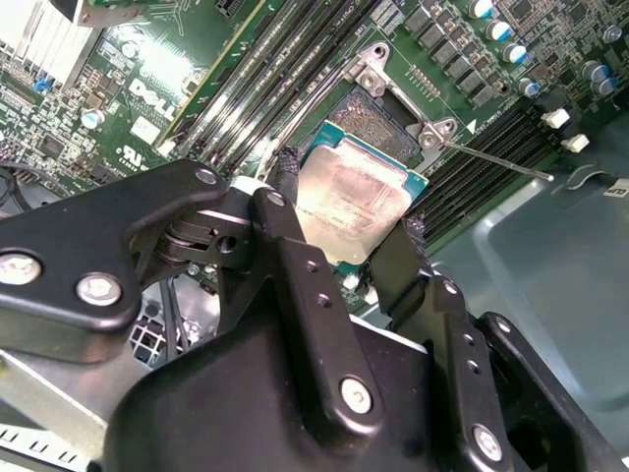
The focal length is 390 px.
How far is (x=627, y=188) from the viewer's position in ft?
0.604

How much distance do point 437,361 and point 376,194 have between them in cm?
6.9

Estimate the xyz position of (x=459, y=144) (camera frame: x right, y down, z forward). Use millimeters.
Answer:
(82, -50, 218)

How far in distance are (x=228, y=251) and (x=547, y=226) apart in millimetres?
181

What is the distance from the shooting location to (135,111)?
21.1cm

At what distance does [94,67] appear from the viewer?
0.650ft

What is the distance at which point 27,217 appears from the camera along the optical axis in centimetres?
6.7

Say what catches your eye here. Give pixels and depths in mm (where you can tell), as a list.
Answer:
- cpu (359, 192): 143 mm
- thin lever (496, 160)

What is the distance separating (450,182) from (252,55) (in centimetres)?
13.1

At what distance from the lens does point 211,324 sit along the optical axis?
0.323 meters

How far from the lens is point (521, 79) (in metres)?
0.198

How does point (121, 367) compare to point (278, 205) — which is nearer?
point (121, 367)

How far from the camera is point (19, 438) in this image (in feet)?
0.807

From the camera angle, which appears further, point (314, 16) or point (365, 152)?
point (314, 16)

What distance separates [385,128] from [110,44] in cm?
14.6

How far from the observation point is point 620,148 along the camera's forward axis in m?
0.199

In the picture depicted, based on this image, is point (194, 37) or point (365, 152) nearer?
point (365, 152)

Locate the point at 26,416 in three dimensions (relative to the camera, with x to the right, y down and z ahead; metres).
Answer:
(-0.045, 0.029, 0.061)
